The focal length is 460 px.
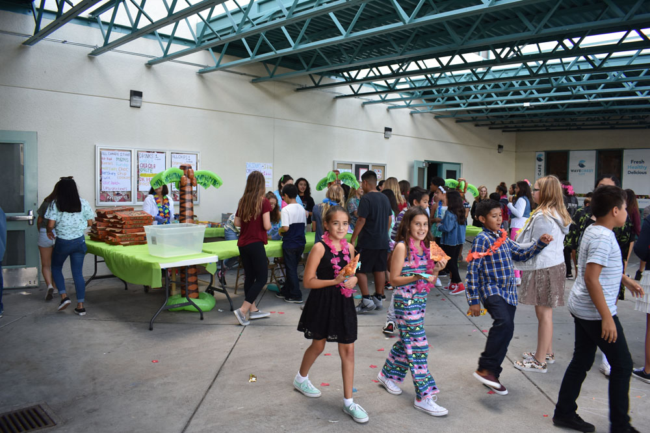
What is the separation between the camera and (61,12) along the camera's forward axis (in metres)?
6.51

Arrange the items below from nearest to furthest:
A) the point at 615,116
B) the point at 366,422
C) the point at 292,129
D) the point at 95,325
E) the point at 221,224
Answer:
the point at 366,422
the point at 95,325
the point at 221,224
the point at 292,129
the point at 615,116

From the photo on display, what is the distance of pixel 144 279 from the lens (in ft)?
18.7

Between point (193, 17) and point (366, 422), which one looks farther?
point (193, 17)

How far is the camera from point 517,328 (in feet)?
18.9

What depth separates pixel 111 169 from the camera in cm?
842

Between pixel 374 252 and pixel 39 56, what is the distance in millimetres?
6410

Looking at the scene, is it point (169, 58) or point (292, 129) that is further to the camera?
point (292, 129)

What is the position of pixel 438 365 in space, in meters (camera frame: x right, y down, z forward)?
(1.12, 1.47, 4.55)

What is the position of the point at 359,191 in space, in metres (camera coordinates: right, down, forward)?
(0.74, -0.55, 9.91)

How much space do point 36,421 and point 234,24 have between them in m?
5.79

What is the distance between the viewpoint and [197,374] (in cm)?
428

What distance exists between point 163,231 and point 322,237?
290 cm

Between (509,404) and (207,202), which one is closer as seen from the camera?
(509,404)

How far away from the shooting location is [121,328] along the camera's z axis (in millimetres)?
5648

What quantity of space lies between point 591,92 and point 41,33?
1175cm

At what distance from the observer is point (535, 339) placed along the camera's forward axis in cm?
534

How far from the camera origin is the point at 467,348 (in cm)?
505

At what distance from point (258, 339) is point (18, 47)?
6289 mm

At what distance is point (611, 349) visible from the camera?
302cm

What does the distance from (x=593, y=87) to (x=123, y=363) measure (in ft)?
42.0

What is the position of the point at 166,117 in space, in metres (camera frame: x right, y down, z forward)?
(-3.13, -1.97, 9.09)

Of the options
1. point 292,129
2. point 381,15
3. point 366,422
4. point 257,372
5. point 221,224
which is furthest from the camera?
point 292,129
